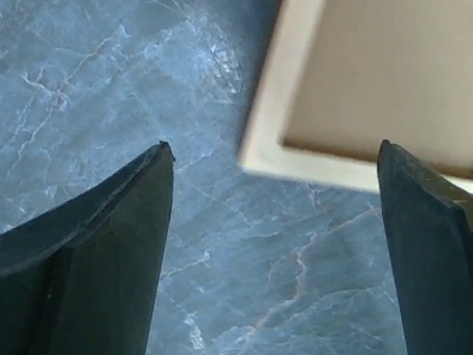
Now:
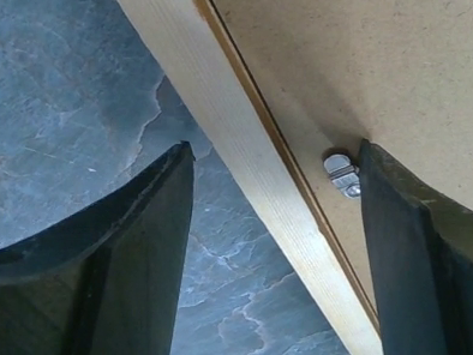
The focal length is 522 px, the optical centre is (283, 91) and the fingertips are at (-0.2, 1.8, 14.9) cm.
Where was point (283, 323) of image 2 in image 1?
[321, 273]
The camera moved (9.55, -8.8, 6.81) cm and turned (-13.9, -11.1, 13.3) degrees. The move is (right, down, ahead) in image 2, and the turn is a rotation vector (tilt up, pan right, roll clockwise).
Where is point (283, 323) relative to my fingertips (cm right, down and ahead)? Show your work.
Match in image 1: (321, 273)
Lens distortion: small
Corrected for the turn = (321, 273) rotated by (13.9, 11.1, -13.3) degrees = (447, 120)
Shift in y = 120 − 323 = -203 px
Pixels from centre = 120 − 91 = 29 px
Depth = (focal length × move down − pixels from centre × move ahead) ÷ shift = (522 × (-8.8) − 29 × 6.81) ÷ (-203) = (-4593.6 − 197.49) ÷ (-203) = -4791.09 ÷ (-203) = 23.6 cm
Right of the camera = (x − centre x) × depth ÷ focal length = (283 − 283) × 23.6 ÷ 522 = 0.0 cm
Down from the camera = (y − centre y) × depth ÷ focal length = (323 − 91) × 23.6 ÷ 522 = 10.5 cm
Offset = (right, down, depth) − fingertips = (0.0, 10.5, 23.6) − (-0.2, 1.8, 14.9) = (0.2, 8.7, 8.7) cm
Would the fingertips close on that exact spot? no
